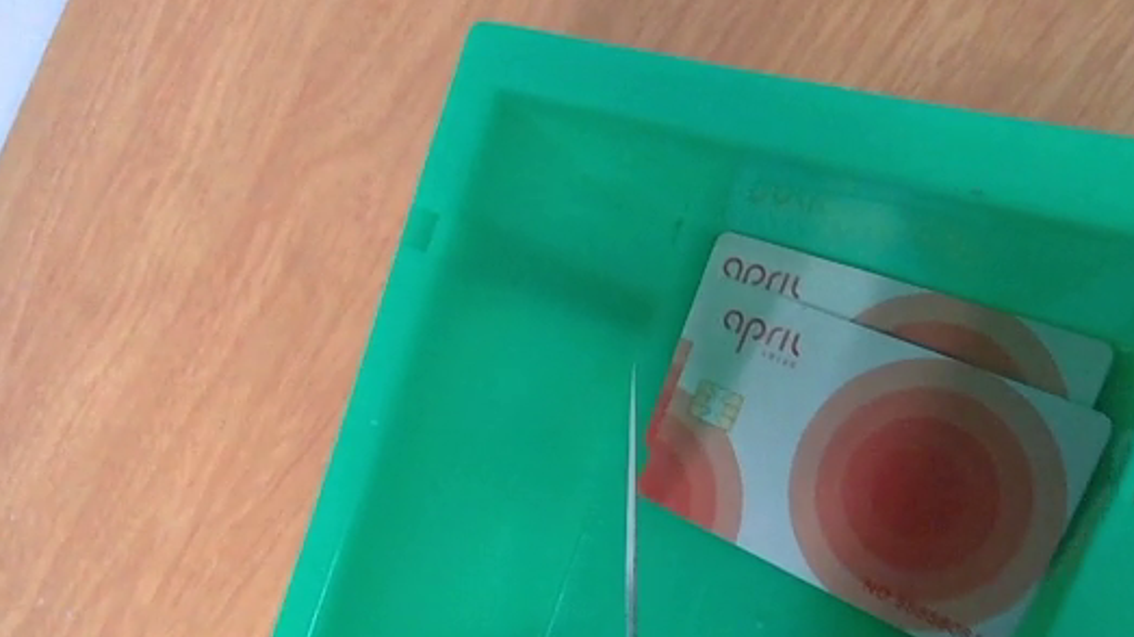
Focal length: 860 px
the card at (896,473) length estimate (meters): 0.09
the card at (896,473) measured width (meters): 0.05
